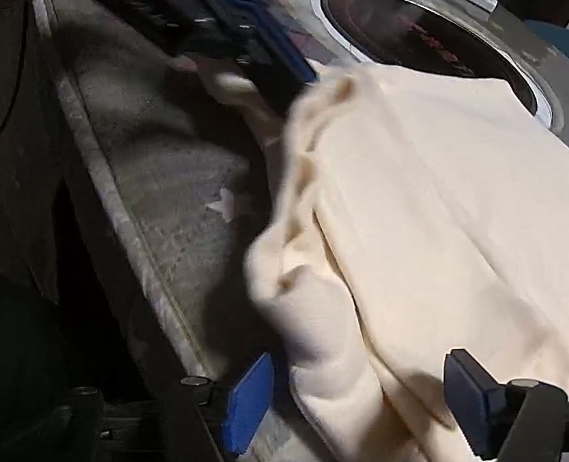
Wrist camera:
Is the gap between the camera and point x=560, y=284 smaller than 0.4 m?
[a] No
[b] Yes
[b] Yes

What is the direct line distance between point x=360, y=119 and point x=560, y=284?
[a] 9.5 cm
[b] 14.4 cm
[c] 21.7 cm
[b] 14.4 cm

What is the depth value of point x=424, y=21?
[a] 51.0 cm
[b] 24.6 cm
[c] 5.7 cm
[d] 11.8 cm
[a] 51.0 cm

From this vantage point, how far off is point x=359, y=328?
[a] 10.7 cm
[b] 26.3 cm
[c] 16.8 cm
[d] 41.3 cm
[c] 16.8 cm

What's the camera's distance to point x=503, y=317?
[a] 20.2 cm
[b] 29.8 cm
[a] 20.2 cm

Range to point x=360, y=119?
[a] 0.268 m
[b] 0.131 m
[a] 0.268 m

